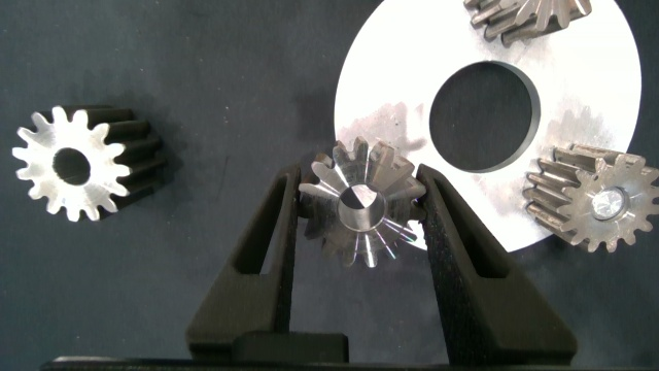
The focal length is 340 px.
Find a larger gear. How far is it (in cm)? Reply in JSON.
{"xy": [381, 184], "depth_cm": 10.7}
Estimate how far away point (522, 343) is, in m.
0.06
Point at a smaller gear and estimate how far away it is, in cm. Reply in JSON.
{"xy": [593, 195], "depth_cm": 13.8}
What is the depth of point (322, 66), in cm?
15.6
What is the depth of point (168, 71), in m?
0.16
